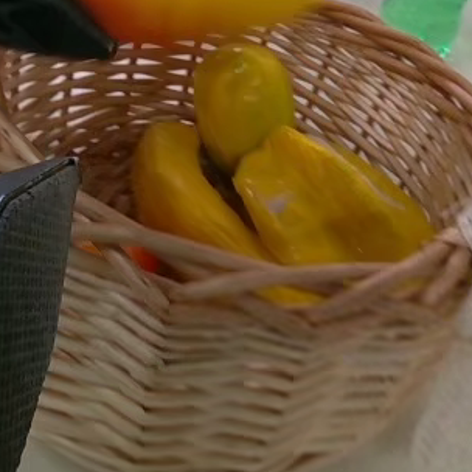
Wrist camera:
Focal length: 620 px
width of the lemon @ 241,100 in scene (m) = 0.047
the lemon @ 241,100 to the banana @ 183,191 dist (m) = 0.050
